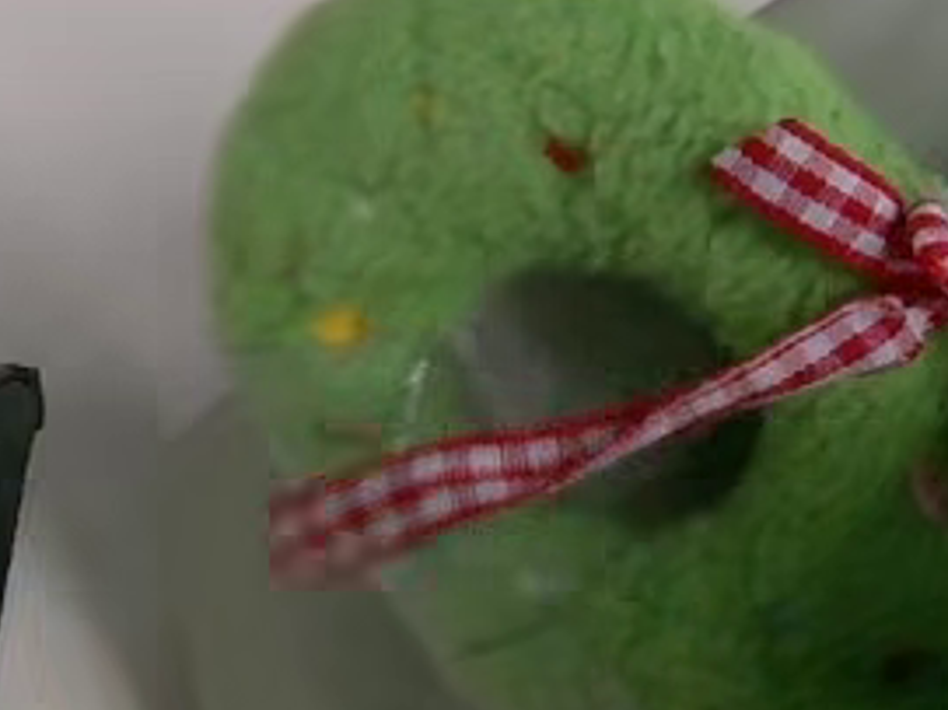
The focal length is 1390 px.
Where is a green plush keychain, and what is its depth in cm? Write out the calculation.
Pixel: (494, 120)
Edges: (427, 643), (841, 92)
Size in pixels = sqrt((841 - 427)^2 + (643 - 92)^2) = 689 px
True size ≈ 5.4 cm
Distance from the camera = focal length * true size / size in pixels = 1390 * 5.4 / 689 = 10.9 cm
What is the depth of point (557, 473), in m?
0.10
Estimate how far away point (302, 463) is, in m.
0.11
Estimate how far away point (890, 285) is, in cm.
9.7
